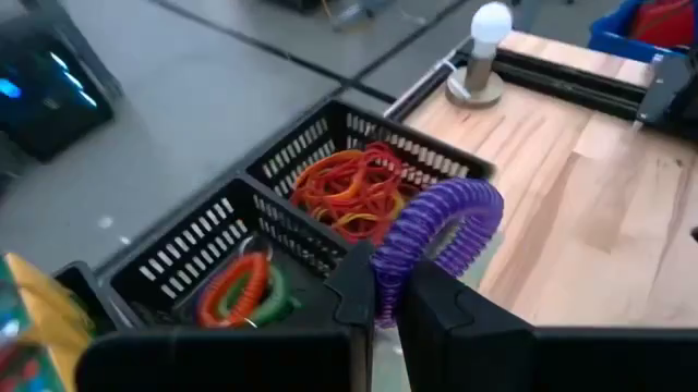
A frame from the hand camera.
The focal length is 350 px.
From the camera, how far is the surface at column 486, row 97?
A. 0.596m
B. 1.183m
A.
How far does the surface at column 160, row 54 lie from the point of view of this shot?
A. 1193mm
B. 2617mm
B.
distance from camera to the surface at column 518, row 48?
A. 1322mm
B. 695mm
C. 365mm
B.
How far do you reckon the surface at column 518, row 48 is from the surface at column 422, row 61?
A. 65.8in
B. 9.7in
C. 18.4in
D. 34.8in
A.
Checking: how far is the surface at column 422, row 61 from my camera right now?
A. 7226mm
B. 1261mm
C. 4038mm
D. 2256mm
D.
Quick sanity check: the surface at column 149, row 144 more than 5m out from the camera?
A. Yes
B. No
B.
